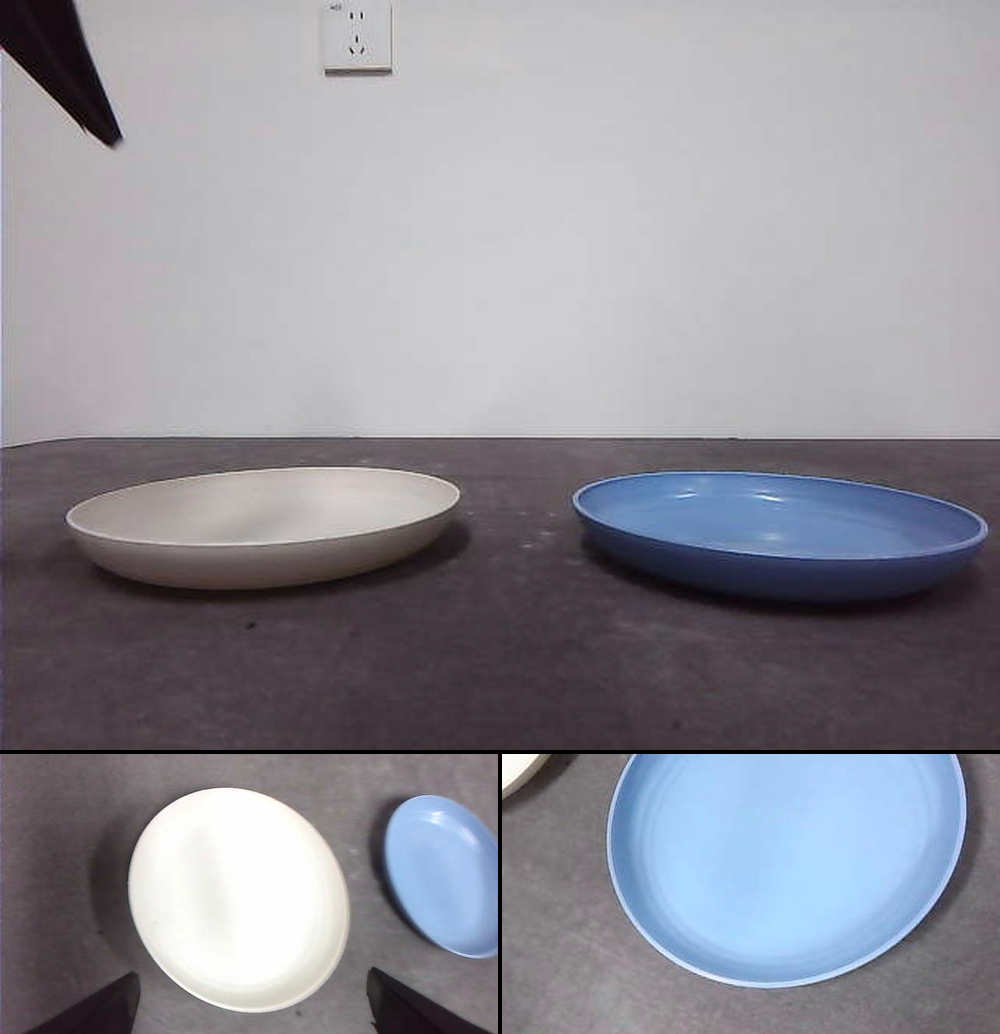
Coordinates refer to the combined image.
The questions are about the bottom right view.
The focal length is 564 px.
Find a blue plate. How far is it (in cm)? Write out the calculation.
Location: (789, 820)
Edge pixels: (607, 860), (964, 789)
Size in pixels = sqrt((964 - 607)^2 + (860 - 789)^2) = 364 px
Actual size: about 20.0 cm
Depth = focal length * actual size / size in pixels = 564 * 20.0 / 364 = 31.0 cm
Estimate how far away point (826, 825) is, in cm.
33.1
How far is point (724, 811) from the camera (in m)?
0.351
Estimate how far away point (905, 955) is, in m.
0.305
